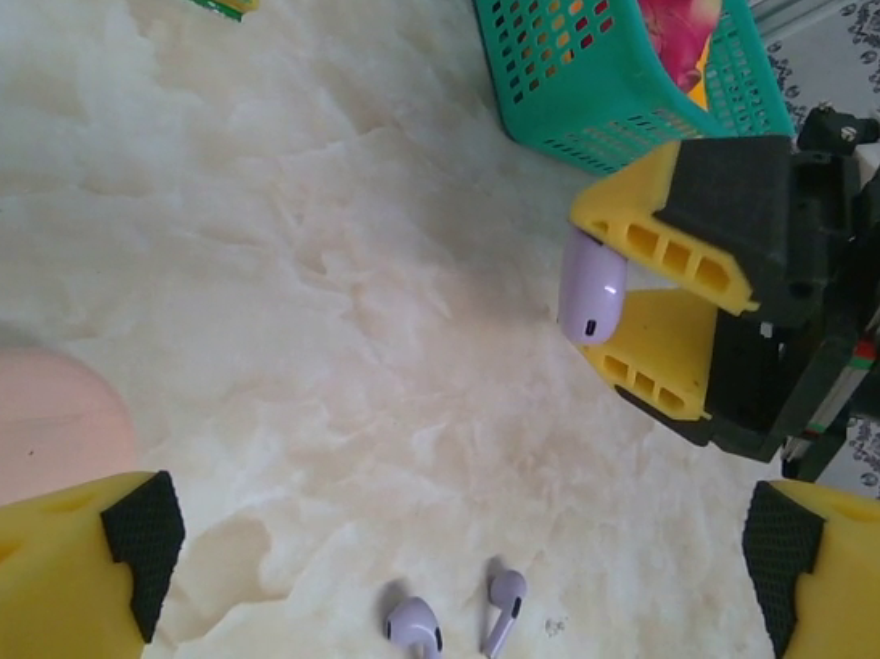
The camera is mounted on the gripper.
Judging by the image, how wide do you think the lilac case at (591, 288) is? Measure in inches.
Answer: About 0.8 inches, judging by the image.
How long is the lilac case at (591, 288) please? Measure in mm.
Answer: Roughly 34 millimetres at its longest.
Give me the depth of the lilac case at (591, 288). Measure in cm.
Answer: I'd estimate 20.7 centimetres.
